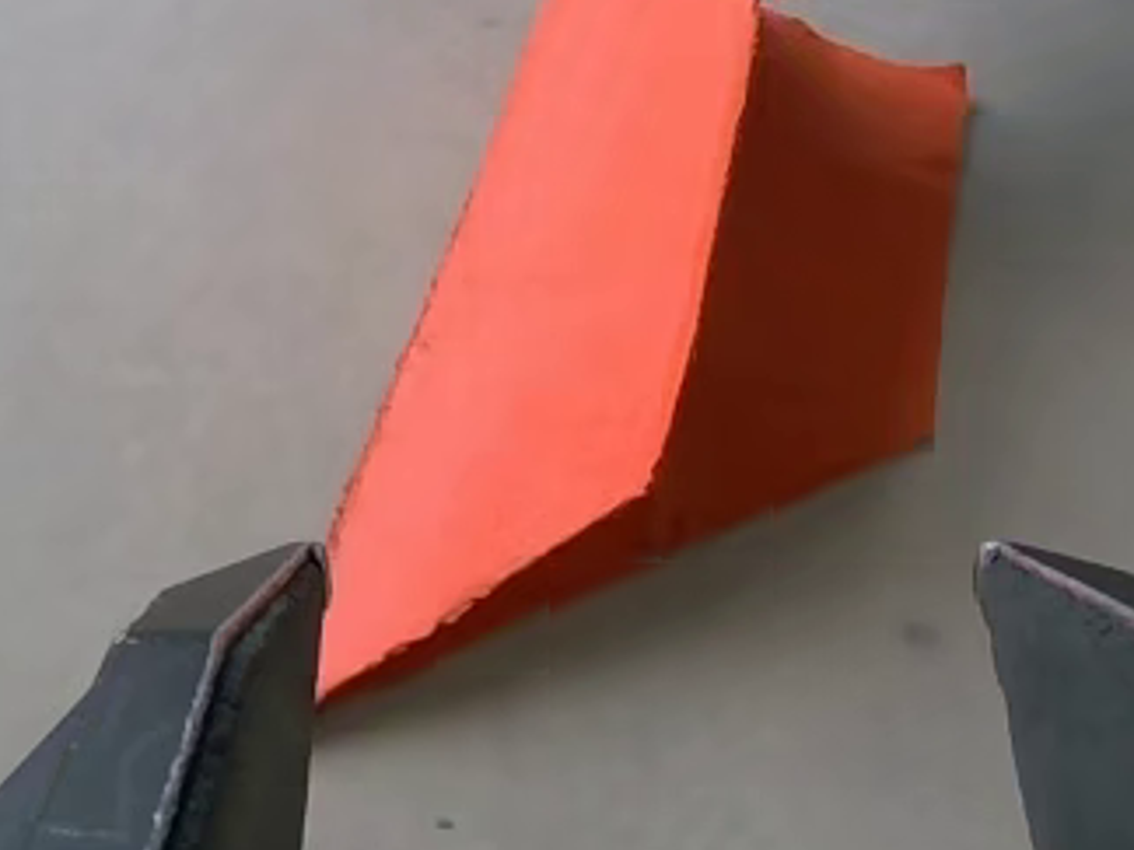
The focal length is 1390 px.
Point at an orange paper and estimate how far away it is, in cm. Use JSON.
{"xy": [677, 330], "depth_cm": 17.1}
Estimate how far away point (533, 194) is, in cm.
19.7
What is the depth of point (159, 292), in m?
0.184
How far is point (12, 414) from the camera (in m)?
0.170
